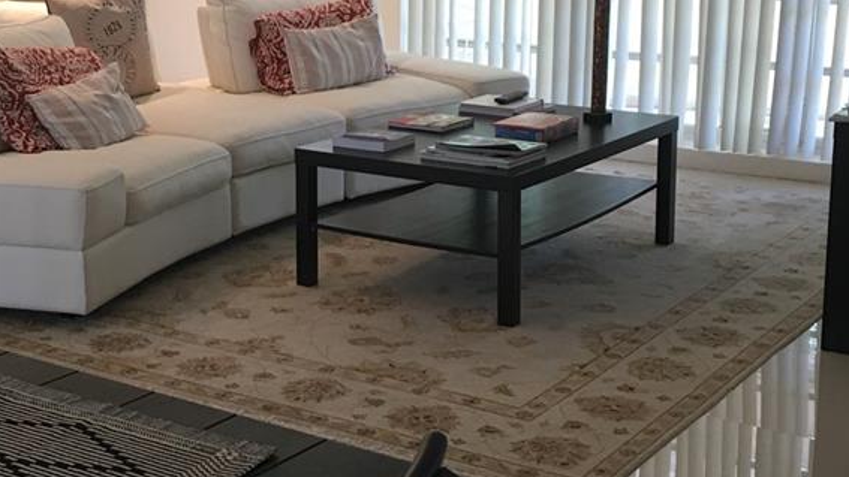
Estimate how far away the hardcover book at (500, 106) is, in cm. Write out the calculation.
Edge pixels: (459, 108), (542, 108)
Physical size ≈ 29.6 cm
Size in the image = 542 - 459 = 83 px
Focal length ≈ 1510 px
Distance from the camera = focal length × physical size / size in the image = 1510 × 29.6 / 83 = 538.5 cm
